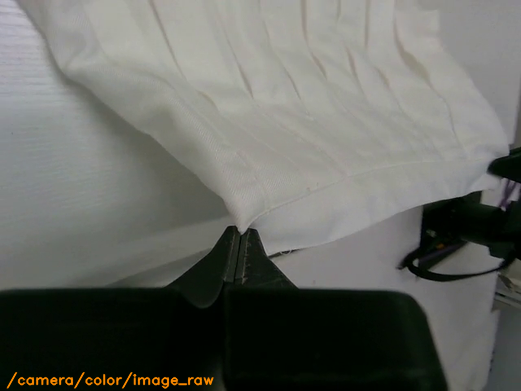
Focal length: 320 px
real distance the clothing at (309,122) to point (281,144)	4.6 cm.
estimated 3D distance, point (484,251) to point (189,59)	71.9 cm.
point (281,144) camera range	23.9 cm.
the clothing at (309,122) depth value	26.8 cm.
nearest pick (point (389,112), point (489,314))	Point (389,112).
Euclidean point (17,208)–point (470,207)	55.2 cm.
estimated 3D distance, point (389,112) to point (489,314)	74.4 cm.
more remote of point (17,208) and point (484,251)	Point (484,251).
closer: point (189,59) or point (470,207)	Point (189,59).
